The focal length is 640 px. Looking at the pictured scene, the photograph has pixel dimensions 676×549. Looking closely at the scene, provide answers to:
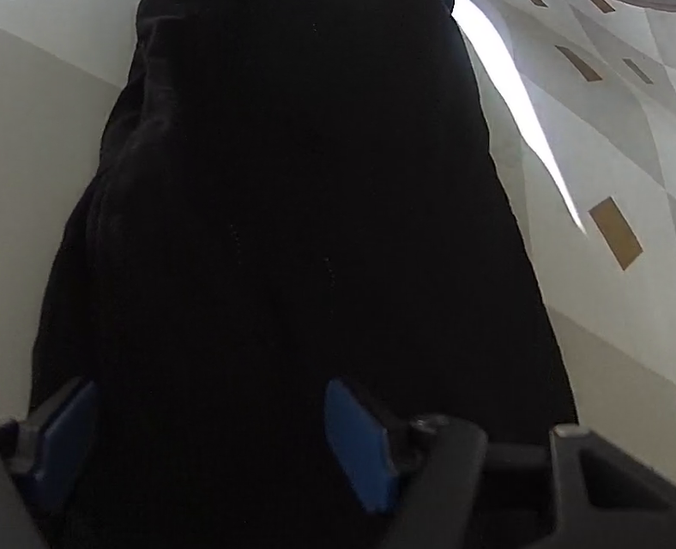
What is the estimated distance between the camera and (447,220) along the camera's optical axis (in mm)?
265

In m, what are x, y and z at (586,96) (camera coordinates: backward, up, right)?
(-0.463, 0.134, 0.199)

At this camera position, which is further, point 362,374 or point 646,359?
point 646,359

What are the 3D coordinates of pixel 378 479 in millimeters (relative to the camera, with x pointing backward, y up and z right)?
(-107, -35, 8)

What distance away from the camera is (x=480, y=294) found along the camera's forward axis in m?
0.26

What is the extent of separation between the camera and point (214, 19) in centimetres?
22.4

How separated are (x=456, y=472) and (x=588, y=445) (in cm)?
2.3

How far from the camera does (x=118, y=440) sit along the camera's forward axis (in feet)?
0.50

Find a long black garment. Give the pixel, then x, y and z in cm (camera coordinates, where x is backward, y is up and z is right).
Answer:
(286, 184), at (-21.6, 3.0, -1.7)

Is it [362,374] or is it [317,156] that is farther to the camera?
[317,156]

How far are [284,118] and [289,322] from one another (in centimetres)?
7.8

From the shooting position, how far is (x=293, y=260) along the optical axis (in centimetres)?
20.6

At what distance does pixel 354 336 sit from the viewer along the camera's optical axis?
209mm

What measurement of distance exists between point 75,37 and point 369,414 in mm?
199

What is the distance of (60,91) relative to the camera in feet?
0.70

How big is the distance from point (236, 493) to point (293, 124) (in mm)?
131

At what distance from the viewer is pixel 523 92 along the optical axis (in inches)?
15.94

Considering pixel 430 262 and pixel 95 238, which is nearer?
pixel 95 238
